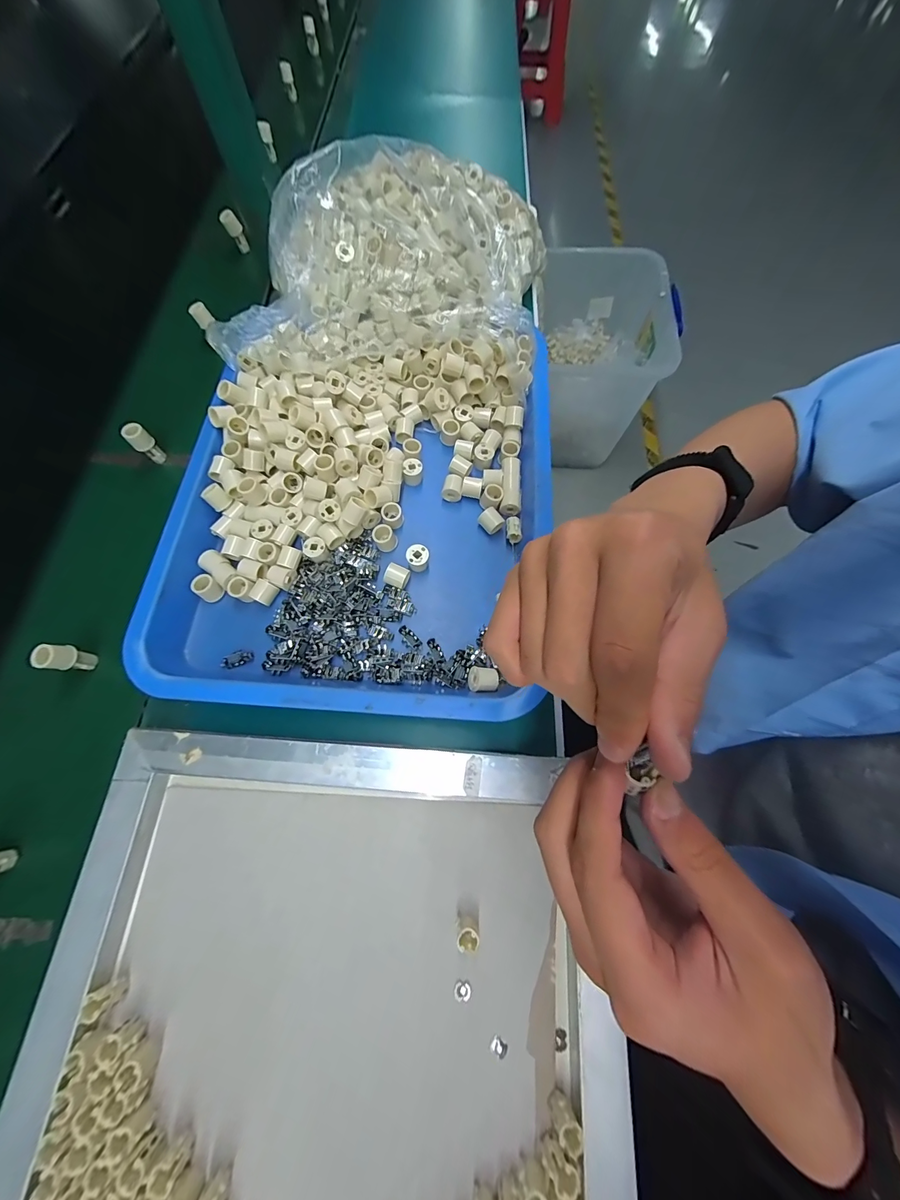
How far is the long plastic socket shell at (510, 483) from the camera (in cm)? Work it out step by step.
Endpoints: (510, 456), (510, 516)
Actual span ≈ 6.0 cm
Apparent span = 516 − 456 = 60 px
Focal length ≈ 380 px
Depth = focal length × actual span / apparent span = 380 × 6.0 / 60 = 38.0 cm
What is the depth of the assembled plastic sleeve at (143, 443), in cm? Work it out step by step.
Endpoints: (124, 424), (164, 464)
Actual span ≈ 5.9 cm
Apparent span = √((164 − 124)² + (464 − 424)²) = 57 px
Depth = focal length × actual span / apparent span = 380 × 5.9 / 57 = 39.3 cm
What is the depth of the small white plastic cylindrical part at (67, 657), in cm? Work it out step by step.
Endpoints: (28, 656), (98, 660)
Actual span ≈ 5.9 cm
Apparent span = √((98 − 28)² + (660 − 656)²) = 70 px
Depth = focal length × actual span / apparent span = 380 × 5.9 / 70 = 32.0 cm
